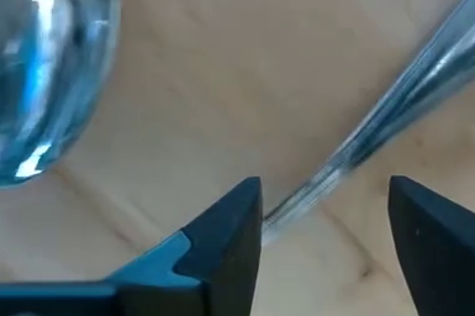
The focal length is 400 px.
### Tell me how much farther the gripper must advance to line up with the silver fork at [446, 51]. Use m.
Around 0.011 m to go.

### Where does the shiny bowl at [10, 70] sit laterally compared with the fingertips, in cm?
Roughly 8.1 cm to the left.

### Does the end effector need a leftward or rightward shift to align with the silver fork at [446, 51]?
Right, I think.

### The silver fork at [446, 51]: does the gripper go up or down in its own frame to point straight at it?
It's up in the gripper's frame.

